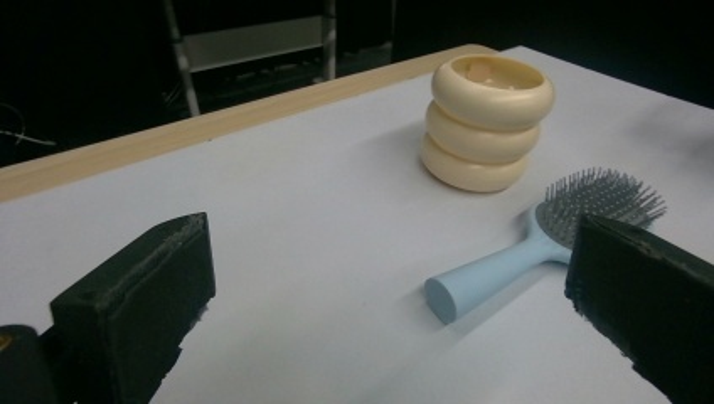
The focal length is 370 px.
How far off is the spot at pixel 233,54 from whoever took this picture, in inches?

That's 64.8 inches.

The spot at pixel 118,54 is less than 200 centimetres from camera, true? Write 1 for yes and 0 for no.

1

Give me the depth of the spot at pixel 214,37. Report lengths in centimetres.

155.8 centimetres.

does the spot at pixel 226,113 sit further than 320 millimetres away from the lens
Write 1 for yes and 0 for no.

1

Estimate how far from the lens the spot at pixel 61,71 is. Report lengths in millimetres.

It's 1268 millimetres away.

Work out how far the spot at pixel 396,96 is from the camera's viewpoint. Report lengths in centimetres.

48.9 centimetres, roughly.

